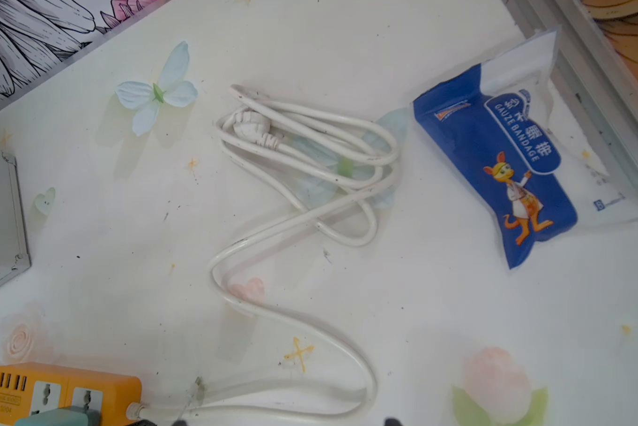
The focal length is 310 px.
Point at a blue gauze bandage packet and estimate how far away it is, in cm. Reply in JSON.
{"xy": [481, 114], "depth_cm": 23.2}
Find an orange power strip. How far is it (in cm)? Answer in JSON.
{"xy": [28, 387], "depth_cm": 31.2}
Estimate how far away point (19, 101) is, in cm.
46.0
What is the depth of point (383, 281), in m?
0.260
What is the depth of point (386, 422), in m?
0.238
